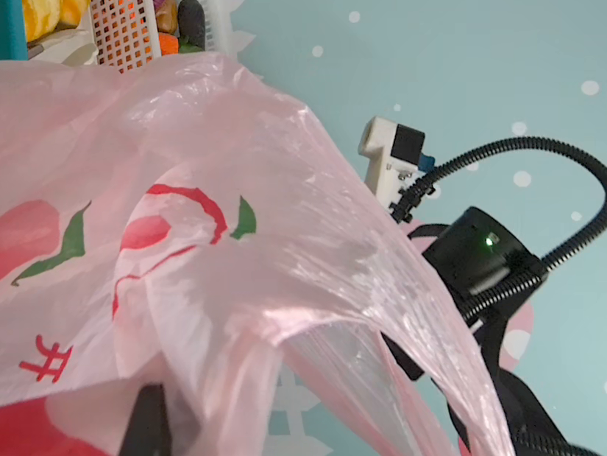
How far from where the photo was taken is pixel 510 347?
0.698 m

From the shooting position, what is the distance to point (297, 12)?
0.703 m

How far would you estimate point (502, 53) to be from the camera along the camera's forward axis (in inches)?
26.32

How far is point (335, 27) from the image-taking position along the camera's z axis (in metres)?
0.696

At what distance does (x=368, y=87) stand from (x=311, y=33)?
0.351 feet

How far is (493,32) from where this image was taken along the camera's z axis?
668 mm

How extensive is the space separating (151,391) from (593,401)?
69.7cm

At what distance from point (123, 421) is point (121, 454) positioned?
0.045 m

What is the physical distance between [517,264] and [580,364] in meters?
0.311

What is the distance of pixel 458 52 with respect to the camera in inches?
26.60

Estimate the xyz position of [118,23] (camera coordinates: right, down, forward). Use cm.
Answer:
(-20.2, -21.0, 49.3)

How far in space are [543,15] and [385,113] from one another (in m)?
0.204

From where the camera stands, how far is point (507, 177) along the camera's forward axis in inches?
26.79

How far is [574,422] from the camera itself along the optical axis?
2.284 feet

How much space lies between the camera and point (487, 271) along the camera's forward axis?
0.430 metres

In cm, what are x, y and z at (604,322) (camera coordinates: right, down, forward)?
(31.3, 8.6, 68.0)

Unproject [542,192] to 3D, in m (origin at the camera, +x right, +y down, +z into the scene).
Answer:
(0.265, -0.047, 0.676)
